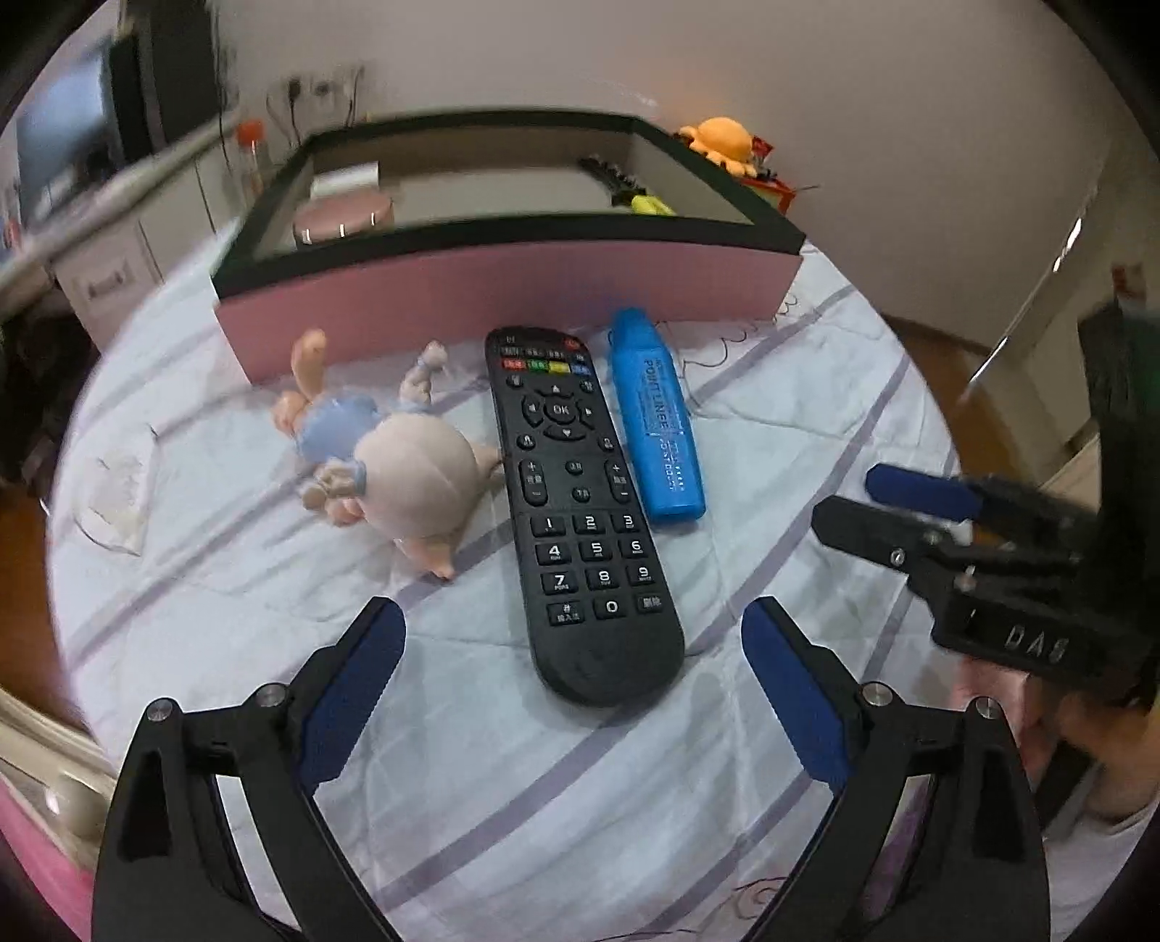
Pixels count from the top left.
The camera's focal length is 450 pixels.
Looking through the camera, the small pig doll seen at 390,452 is about 119 mm away.
The estimated width of the blue highlighter seen at 653,414 is 26 mm.
The distance of the black remote control seen at 583,519 from the small pig doll seen at 390,452 is about 60 mm.
In the depth comparison of the blue highlighter seen at 653,414 and the black remote control seen at 583,519, the closer one is the black remote control.
